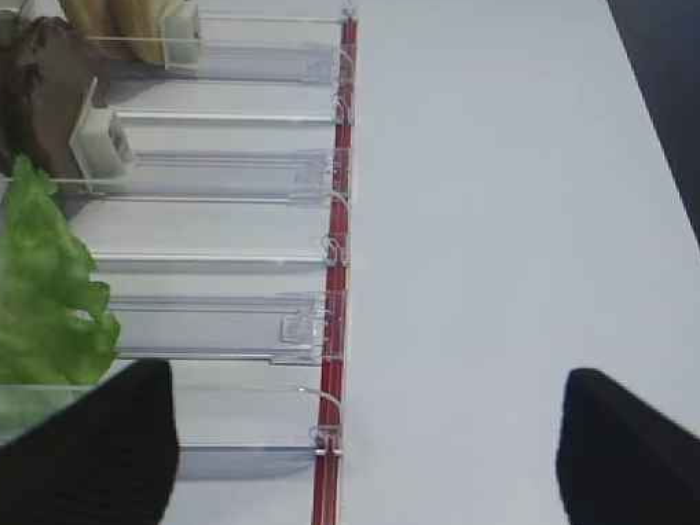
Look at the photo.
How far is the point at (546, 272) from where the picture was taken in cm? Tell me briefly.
Approximately 36 centimetres.
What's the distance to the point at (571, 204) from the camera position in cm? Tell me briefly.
Looks like 39 centimetres.
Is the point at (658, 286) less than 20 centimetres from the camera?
No
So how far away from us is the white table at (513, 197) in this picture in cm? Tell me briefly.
Depth: 39 centimetres.
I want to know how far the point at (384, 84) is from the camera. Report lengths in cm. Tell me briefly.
Close to 46 centimetres.
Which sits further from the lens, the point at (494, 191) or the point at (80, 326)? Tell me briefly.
the point at (494, 191)
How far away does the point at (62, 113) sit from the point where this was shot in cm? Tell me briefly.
Maybe 35 centimetres.
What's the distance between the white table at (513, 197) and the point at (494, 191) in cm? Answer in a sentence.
The distance is about 1 centimetre.
